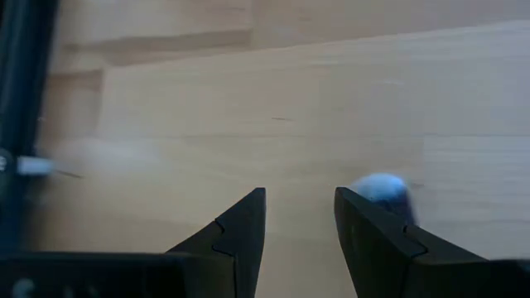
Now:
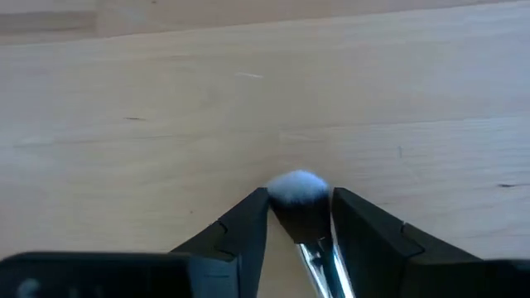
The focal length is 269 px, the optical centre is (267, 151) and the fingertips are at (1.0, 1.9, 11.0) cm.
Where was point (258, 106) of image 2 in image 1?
[394, 112]
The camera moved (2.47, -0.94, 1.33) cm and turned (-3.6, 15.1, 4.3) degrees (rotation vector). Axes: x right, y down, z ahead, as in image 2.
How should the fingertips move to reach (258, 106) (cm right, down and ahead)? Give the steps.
Same point in image 1: (394, 112)
Lens distortion: small
Corrected for the turn = (394, 112) rotated by (3.6, -15.1, -4.3) degrees = (313, 92)
Parallax in x = 313 - 258 = 55 px
Pixels from centre = 313 - 267 = 46 px
Depth = (focal length · move right - pixels from centre · move ahead) / parallax = (269 · 2.47 - 46 · 1.33) / 55 = (664.43 - 61.18) / 55 = 603.25 / 55 = 11.0 cm
Right of the camera = (x - centre x) · depth / focal length = (258 - 267) · 11.0 / 269 = -0.4 cm
Down from the camera = (y - centre y) · depth / focal length = (106 - 151) · 11.0 / 269 = -1.8 cm
From the fingertips = (right, down, depth) - fingertips = (-0.4, -1.8, 11.0) - (1.0, 1.9, 11.0) = (-1.4, -3.7, 0.0) cm
Is that point where the fingertips would close? no
